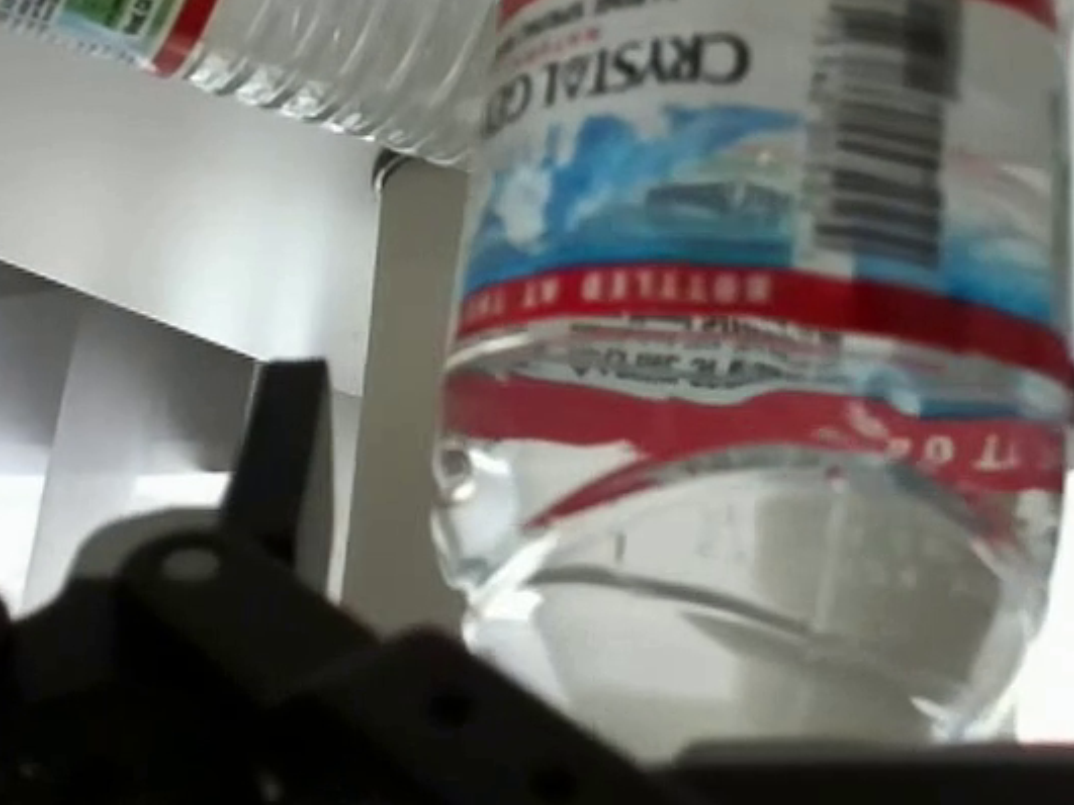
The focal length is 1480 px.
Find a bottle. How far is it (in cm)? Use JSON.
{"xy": [767, 166], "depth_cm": 13.3}
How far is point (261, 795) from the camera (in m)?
0.09
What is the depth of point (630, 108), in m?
0.14
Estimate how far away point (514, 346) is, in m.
0.14
